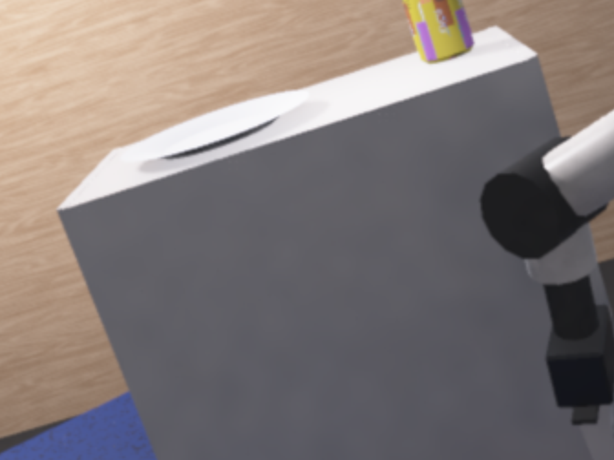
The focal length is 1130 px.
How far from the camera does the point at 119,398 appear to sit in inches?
86.71

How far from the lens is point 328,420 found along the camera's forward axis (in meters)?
1.194

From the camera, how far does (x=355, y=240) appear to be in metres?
1.140

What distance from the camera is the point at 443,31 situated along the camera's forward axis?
1.222 metres

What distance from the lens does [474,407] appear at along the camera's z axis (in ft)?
3.893

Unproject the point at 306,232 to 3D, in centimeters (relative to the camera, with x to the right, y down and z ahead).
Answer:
(-0.1, 0.2, 113.9)

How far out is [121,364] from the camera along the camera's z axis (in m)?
1.185

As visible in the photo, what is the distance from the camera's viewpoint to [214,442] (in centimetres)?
120.3

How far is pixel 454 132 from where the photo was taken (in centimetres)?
110.8

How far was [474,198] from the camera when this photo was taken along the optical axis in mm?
1125
